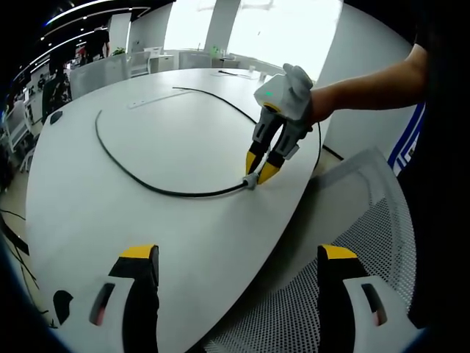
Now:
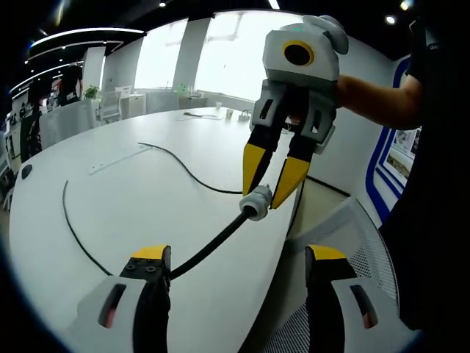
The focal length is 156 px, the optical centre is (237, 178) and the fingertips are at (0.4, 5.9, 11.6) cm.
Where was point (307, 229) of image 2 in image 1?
[331, 167]
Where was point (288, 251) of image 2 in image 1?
[313, 187]
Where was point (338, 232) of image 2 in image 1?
[359, 170]
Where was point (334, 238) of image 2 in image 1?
[355, 176]
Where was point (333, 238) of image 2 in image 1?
[355, 176]
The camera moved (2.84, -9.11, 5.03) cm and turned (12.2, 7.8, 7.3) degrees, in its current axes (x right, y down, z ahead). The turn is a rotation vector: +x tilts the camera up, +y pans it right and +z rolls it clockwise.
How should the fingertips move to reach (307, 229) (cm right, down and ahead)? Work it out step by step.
In image 1: (331, 167)
Lens distortion: too large to triangulate
Depth by eye ~ 31.1 cm
Right of the camera ~ 15.6 cm
Down from the camera ~ 11.6 cm
Offset = (right, down, depth) - fingertips = (15.6, 11.6, 31.1) - (0.4, 5.9, 11.6) = (15.2, 5.7, 19.5) cm
Between the fingers? no
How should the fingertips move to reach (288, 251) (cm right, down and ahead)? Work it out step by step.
In image 1: (313, 187)
Lens distortion: too large to triangulate
Depth by eye ~ 32.5 cm
Right of the camera ~ 11.9 cm
Down from the camera ~ 17.2 cm
Offset = (right, down, depth) - fingertips = (11.9, 17.2, 32.5) - (0.4, 5.9, 11.6) = (11.5, 11.3, 20.9) cm
Between the fingers? no
